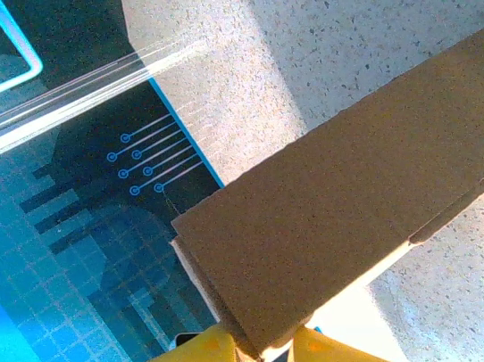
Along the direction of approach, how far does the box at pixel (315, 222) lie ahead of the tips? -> about 1.2cm
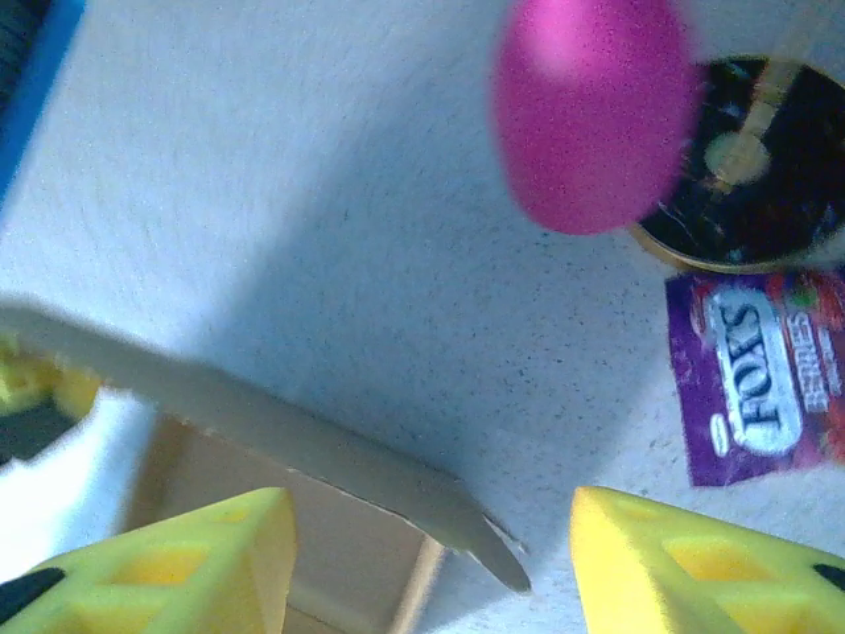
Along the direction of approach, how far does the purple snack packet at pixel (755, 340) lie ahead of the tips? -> about 20.3cm
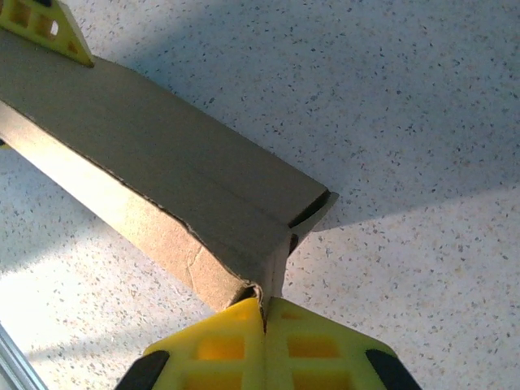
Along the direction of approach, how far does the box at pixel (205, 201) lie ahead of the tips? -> about 4.2cm
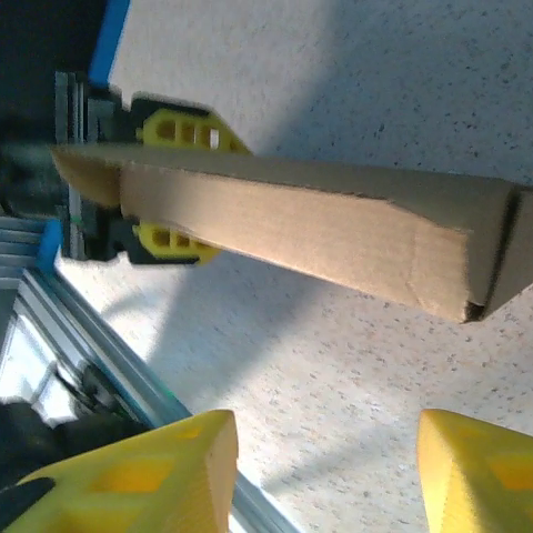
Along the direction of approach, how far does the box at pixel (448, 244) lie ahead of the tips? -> about 4.1cm
